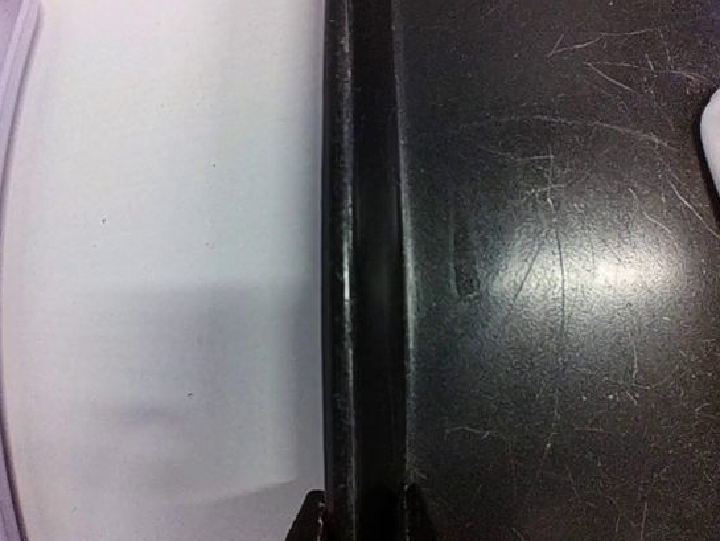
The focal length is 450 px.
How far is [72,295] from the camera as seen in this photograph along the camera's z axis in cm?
11.5

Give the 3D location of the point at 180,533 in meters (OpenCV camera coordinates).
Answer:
(-0.050, 0.073, 0.103)

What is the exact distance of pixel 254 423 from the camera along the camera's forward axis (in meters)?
0.104

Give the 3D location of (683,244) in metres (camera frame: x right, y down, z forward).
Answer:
(0.082, -0.007, 0.094)

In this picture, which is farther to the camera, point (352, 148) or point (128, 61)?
point (128, 61)

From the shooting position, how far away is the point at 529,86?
0.104m

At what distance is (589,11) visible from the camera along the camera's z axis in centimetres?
10.4

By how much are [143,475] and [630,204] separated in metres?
0.147

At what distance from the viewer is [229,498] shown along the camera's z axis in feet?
0.338

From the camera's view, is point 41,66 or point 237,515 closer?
point 237,515

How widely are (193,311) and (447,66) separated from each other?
90 millimetres

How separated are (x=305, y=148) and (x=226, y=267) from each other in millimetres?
36

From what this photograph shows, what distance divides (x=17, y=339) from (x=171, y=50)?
10.4cm

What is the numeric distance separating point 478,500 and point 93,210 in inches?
5.15

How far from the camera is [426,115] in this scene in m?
0.105

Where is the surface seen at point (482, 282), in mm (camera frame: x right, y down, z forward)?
(28, 3, 99)

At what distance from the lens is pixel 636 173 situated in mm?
98

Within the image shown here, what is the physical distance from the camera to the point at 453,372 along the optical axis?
3.84 inches

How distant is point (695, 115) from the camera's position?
9.7 cm

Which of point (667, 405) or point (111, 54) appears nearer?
point (667, 405)

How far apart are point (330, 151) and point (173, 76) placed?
0.210 ft
